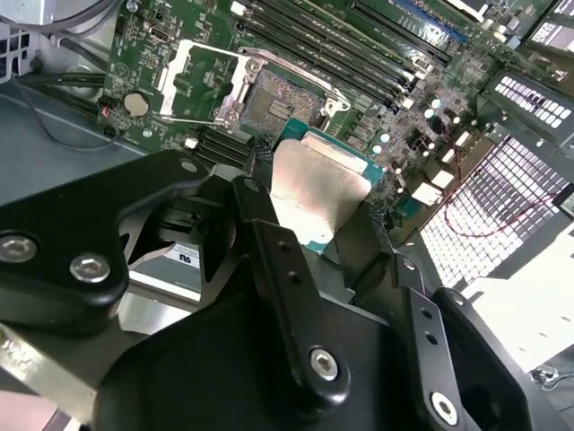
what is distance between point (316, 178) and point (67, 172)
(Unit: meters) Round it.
0.22
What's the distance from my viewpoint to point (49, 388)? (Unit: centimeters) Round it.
6
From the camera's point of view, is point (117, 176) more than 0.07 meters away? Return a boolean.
true
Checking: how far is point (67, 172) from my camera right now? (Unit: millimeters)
267
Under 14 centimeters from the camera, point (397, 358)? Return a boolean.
true
